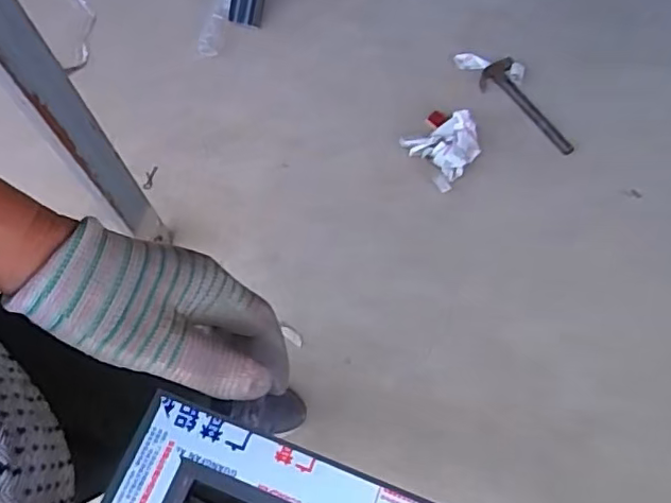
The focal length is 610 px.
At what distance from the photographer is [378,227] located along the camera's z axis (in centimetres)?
134.6

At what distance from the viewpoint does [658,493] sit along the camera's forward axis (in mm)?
1120

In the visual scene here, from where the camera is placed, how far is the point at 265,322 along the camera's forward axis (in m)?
0.345

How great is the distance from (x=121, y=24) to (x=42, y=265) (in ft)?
4.889

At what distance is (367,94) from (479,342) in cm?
64.4

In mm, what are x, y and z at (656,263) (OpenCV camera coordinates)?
(648, 25, 1251)

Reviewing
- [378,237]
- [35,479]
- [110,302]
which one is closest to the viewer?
[110,302]

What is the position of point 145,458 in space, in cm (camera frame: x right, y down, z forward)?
(-10.6, 11.7, 33.8)

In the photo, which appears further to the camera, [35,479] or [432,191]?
[432,191]

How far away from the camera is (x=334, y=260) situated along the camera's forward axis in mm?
1308

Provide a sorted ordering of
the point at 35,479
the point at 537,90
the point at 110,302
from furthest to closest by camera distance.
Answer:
the point at 537,90 > the point at 35,479 > the point at 110,302

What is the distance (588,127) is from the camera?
1.443 m

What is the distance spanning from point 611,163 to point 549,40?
36.0 centimetres

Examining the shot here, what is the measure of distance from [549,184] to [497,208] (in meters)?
0.131

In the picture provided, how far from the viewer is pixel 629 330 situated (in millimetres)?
1202

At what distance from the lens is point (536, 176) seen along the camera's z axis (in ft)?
4.586

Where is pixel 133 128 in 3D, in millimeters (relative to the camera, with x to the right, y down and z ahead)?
(-496, -301, 1473)

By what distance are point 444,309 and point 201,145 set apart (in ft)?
2.294

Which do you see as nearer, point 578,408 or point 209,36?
point 578,408

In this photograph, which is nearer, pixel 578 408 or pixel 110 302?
pixel 110 302

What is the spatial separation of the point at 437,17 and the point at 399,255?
66.6cm

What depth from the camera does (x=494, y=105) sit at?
1.477 metres

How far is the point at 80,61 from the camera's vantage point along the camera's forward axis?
153.1 cm
